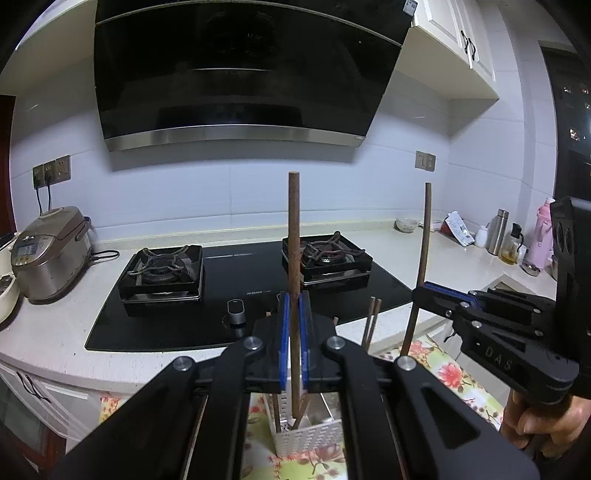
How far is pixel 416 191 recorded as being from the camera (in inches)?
42.56

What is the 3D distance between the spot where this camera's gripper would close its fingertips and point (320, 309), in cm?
37.8

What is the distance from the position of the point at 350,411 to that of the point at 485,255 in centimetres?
119.2

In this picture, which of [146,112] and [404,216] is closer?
[146,112]

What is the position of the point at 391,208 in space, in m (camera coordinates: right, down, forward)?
(0.486, -0.173, 1.065)

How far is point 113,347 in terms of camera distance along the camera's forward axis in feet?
0.987

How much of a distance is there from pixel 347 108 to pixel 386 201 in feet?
1.751

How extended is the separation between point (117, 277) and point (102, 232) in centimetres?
29.7

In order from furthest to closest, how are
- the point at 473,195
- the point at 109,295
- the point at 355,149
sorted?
1. the point at 473,195
2. the point at 355,149
3. the point at 109,295

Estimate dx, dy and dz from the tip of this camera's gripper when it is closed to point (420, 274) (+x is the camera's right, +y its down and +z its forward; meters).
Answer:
(0.104, -0.008, 0.036)

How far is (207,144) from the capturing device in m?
0.696

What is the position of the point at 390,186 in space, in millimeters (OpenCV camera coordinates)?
(468, -277, 1014)

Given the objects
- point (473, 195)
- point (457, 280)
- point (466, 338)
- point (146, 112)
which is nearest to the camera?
point (466, 338)

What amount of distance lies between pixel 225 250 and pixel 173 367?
709 mm

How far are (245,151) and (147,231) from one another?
474 millimetres

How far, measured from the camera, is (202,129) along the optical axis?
58.8cm

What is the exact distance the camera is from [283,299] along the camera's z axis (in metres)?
0.114

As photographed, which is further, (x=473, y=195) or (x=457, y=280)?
(x=473, y=195)

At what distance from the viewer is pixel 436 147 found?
3.358 ft

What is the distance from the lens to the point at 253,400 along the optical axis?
0.356m

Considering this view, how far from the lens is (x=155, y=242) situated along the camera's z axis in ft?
2.416

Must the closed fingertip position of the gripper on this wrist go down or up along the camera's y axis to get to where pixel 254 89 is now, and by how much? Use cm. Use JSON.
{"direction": "up", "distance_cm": 47.1}

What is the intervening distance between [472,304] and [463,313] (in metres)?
0.020

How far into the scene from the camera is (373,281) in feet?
1.965

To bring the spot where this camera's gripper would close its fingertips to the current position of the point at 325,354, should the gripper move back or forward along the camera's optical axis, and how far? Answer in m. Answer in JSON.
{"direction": "back", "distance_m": 0.054}

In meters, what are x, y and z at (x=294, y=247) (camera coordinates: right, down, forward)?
(0.000, 0.002, 0.121)

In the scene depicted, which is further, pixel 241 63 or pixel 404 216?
pixel 404 216
